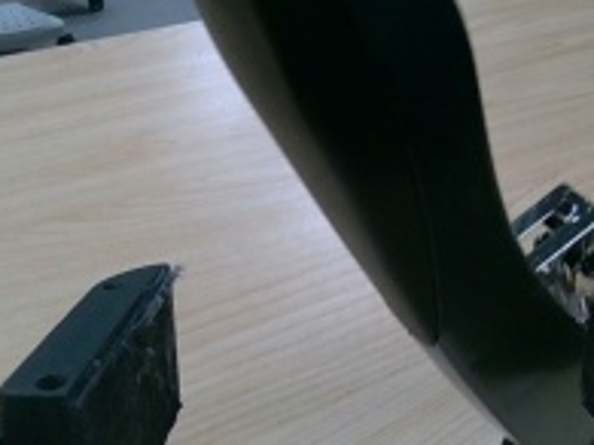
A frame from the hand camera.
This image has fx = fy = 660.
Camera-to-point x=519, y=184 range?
40.1 cm
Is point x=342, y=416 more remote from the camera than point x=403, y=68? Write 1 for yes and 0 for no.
1
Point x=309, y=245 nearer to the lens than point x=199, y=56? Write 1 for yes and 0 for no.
1
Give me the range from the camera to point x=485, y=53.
55.5 cm
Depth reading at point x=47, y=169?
41.2 cm
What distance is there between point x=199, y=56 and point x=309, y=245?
25.1 cm
